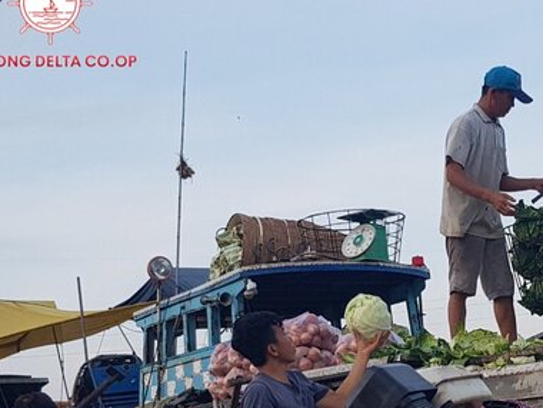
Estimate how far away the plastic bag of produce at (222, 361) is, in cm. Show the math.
Opposite edges: (223, 342), (219, 376)
Physical span ~ 29.0 cm
Span in pixels = sqrt((223 - 219)**2 + (376 - 342)**2) = 34 px
Focal length ~ 1170 px
Distance = focal length * physical span / span in pixels = 1170 * 29.0 / 34 = 997.9 cm
